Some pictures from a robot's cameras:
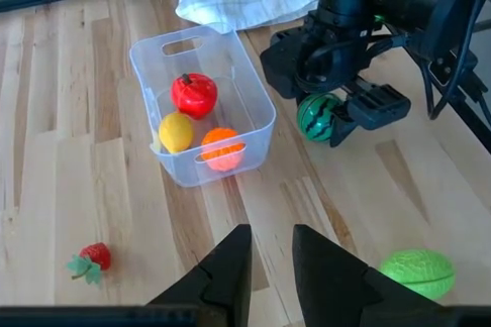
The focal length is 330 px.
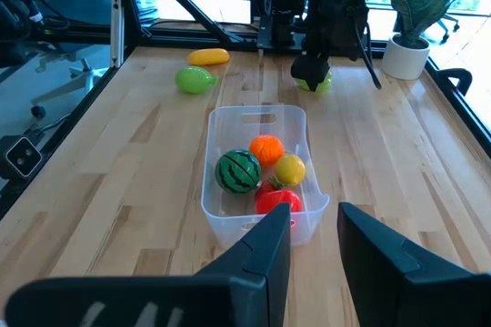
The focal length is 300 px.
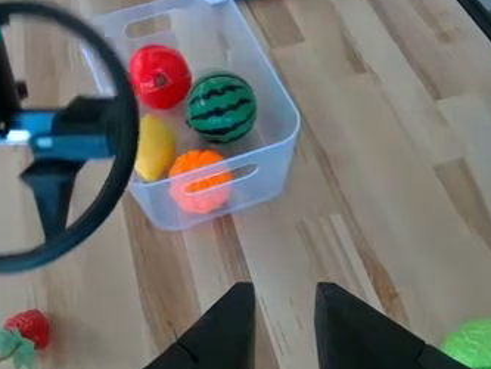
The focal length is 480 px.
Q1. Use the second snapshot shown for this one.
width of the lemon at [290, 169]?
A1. 41mm

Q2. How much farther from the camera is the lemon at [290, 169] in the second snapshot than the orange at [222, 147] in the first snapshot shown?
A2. 62mm

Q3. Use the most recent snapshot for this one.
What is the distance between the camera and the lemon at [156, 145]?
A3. 399mm

